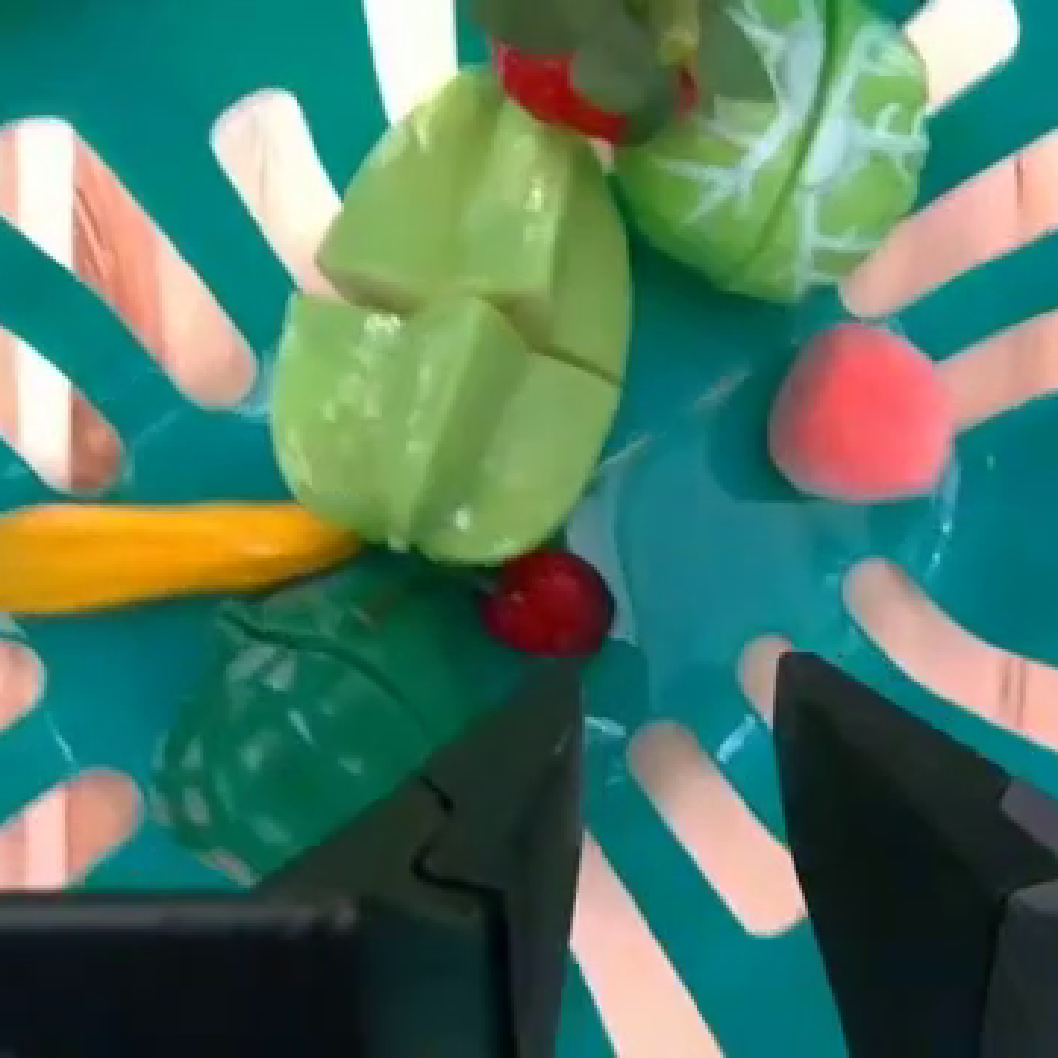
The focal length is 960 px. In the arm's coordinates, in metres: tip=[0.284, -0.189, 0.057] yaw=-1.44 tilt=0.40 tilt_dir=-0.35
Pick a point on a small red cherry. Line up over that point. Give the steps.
Small red cherry: at (548, 615)
Going straight down, the gripper lands at: (592, 642)
Error right in the picture ≈ -0.011 m
Error up in the picture ≈ 0.007 m
Picture right, in the arm's axes = (cos(yaw), sin(yaw)) = (cos(-1.44), sin(-1.44)) = (0.130, -0.991)
Picture up, in the arm's axes = (-sin(yaw), cos(yaw)) = (0.991, 0.130)
Move = error right * picture right + error up * picture up = -0.011 * (0.130, -0.991) + 0.007 * (0.991, 0.130) = (0.006, 0.012) m
New position = tip + move = (0.284, -0.189) + (0.006, 0.012) = (0.290, -0.177) m
Length of the move = sqrt(0.006^2 + 0.012^2) = 0.013 m
Lined up before the move (within 0.02 m)? 0.013 < 0.02, so yes
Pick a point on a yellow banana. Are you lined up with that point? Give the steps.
Yellow banana: at (57, 556)
Going straight down, the gripper lands at: (592, 642)
Error right in the picture ≈ -0.088 m
Error up in the picture ≈ 0.016 m
Picture right, in the arm's axes = (cos(yaw), sin(yaw)) = (cos(-1.44), sin(-1.44)) = (0.130, -0.991)
Picture up, in the arm's axes = (-sin(yaw), cos(yaw)) = (0.991, 0.130)
Move = error right * picture right + error up * picture up = -0.088 * (0.130, -0.991) + 0.016 * (0.991, 0.130) = (0.004, 0.089) m
New position = tip + move = (0.284, -0.189) + (0.004, 0.089) = (0.288, -0.100) m
Length of the move = sqrt(0.004^2 + 0.089^2) = 0.089 m
Lined up (within 0.02 m)? 0.089 >= 0.02, so no
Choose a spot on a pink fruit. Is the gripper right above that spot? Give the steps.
Pink fruit: at (859, 430)
Going straight down, the gripper lands at: (592, 642)
Error right in the picture ≈ 0.040 m
Error up in the picture ≈ 0.037 m
Picture right, in the arm's axes = (cos(yaw), sin(yaw)) = (cos(-1.44), sin(-1.44)) = (0.130, -0.991)
Picture up, in the arm's axes = (-sin(yaw), cos(yaw)) = (0.991, 0.130)
Move = error right * picture right + error up * picture up = 0.040 * (0.130, -0.991) + 0.037 * (0.991, 0.130) = (0.042, -0.035) m
New position = tip + move = (0.284, -0.189) + (0.042, -0.035) = (0.326, -0.224) m
Length of the move = sqrt(0.042^2 + (-0.035)^2) = 0.055 m
Lined up (within 0.02 m)? 0.055 >= 0.02, so no
